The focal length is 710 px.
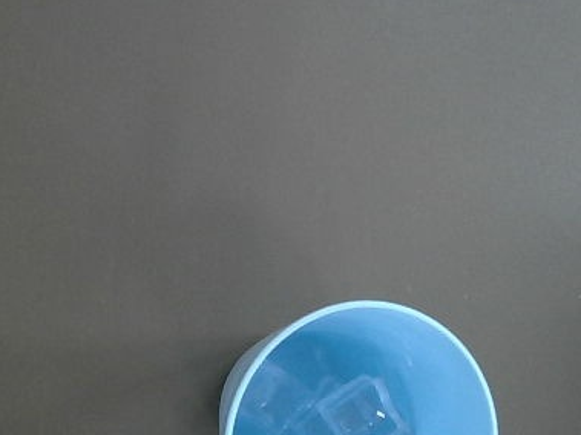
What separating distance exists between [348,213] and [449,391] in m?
0.091

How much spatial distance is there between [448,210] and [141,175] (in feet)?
0.403

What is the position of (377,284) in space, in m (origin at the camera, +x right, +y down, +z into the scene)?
(0.035, 0.027, 0.281)

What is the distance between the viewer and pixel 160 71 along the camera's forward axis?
0.272 meters

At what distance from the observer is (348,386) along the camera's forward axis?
0.265 meters

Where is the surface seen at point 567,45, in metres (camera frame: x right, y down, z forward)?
(0.124, -0.077, 0.316)

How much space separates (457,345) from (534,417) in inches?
4.43

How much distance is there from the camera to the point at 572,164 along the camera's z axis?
0.309 metres

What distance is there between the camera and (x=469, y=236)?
0.962 ft

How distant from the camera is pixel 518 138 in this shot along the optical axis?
0.304 meters

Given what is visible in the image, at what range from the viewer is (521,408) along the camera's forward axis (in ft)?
0.948

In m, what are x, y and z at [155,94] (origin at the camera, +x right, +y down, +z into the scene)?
(-0.050, -0.045, 0.271)

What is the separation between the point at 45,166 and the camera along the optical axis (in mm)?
258

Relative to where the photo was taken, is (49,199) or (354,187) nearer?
(49,199)

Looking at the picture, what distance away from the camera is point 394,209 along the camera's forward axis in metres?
0.287

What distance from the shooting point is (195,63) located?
27.6 centimetres

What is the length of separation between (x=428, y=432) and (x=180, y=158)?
0.435ft

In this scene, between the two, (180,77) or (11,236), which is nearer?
(11,236)

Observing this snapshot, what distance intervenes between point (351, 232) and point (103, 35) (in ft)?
0.385

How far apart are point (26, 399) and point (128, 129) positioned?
0.101 m

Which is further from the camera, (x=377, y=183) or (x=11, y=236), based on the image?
(x=377, y=183)
